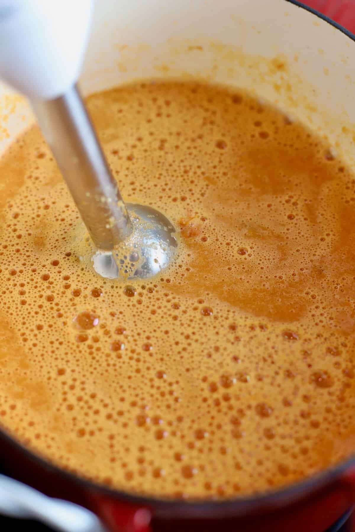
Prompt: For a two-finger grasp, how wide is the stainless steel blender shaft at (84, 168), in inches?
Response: 1.4

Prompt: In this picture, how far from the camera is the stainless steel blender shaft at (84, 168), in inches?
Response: 26.5

